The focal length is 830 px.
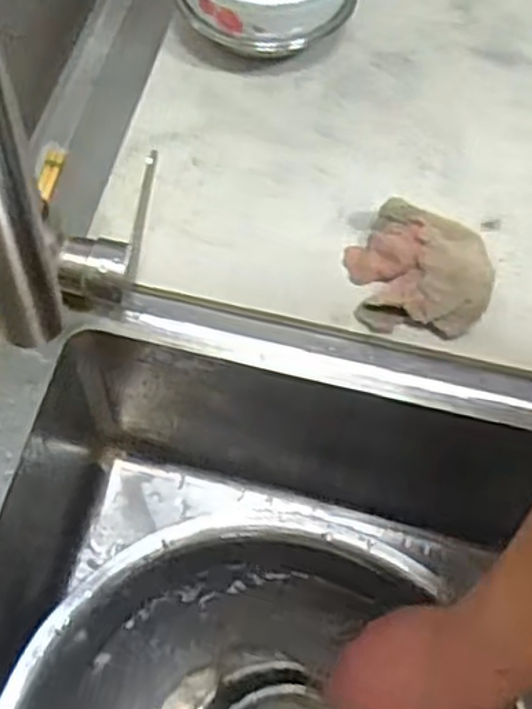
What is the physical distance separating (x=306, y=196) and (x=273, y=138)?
6.2 cm

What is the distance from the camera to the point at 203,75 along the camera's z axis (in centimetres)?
67.1

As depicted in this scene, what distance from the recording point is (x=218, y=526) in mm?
649

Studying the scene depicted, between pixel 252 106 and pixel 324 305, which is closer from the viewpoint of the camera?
pixel 324 305

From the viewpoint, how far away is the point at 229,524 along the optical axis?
2.142 ft

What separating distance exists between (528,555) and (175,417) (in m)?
0.316

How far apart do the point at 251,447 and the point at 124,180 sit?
252 mm

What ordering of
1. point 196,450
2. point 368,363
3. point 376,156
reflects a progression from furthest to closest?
point 196,450 > point 376,156 > point 368,363

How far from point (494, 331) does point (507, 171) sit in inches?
5.73

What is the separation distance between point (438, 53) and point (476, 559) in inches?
17.05

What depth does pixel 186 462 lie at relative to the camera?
0.775m

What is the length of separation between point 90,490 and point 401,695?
0.334 meters

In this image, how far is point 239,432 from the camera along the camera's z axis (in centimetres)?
70.3

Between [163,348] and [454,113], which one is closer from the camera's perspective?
[163,348]

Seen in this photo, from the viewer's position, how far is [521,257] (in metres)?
0.606

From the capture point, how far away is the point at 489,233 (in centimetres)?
61.5

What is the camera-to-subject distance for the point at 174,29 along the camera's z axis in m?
0.666

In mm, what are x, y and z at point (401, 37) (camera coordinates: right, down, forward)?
(116, -272, 707)

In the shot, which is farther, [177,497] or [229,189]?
[177,497]

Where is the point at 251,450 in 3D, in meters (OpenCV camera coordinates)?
(-0.014, 0.080, 0.726)

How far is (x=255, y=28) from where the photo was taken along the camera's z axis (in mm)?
624

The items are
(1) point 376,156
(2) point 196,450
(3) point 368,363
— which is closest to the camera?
(3) point 368,363

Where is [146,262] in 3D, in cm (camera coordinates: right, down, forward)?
(-8.6, -6.6, 59.1)
